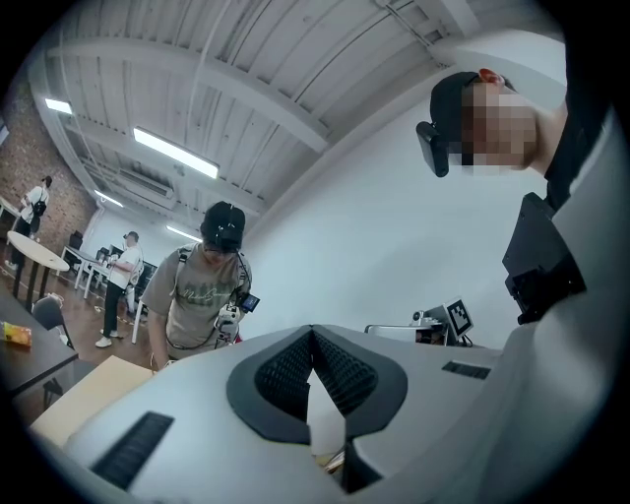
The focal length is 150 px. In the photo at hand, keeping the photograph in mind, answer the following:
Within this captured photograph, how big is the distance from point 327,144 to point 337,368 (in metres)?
1.682

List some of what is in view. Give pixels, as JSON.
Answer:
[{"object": "standing person", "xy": [201, 296]}]

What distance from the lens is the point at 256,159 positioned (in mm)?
1917

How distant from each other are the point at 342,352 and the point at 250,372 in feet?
0.152

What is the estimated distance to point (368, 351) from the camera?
2.53 inches

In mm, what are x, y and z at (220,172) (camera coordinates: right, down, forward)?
(-1587, -1330, 2136)

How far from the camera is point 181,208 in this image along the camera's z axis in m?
3.054

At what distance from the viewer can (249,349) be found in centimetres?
6.9

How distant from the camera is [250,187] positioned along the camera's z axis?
2.463 m

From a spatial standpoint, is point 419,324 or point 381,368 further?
point 419,324

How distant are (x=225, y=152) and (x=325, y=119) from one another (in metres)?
1.494

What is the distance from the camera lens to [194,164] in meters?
1.248

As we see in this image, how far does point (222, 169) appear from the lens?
81.81 inches

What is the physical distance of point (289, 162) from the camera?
193.8 cm

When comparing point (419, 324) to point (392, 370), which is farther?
point (419, 324)

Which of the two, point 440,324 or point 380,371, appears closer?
point 380,371

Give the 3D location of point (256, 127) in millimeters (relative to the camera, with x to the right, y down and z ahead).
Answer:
(-705, -1515, 1455)

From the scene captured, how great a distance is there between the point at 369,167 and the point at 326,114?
91.9cm
